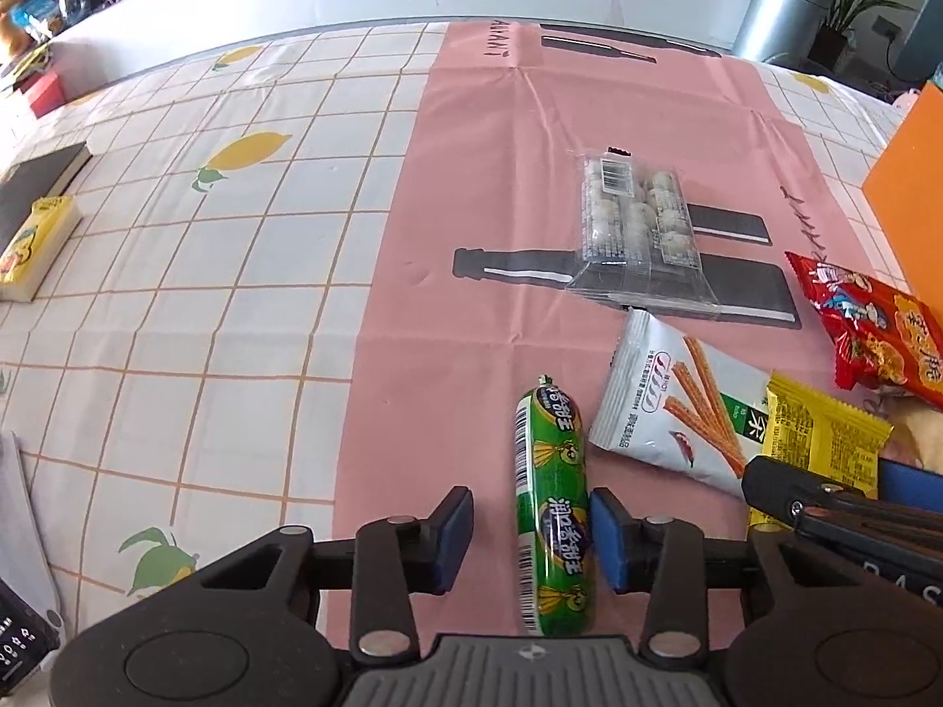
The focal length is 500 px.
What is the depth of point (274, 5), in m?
1.021
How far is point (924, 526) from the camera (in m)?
0.097
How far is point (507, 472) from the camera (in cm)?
17.3
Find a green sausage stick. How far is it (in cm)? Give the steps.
Position in the image: (556, 572)
Edge pixels: (516, 507), (587, 504)
Size in the image = sqrt((587 - 516)**2 + (507 - 504)**2) = 71 px
Real size ~ 2.1 cm
Distance = focal length * real size / size in the image = 500 * 2.1 / 71 = 14.8 cm
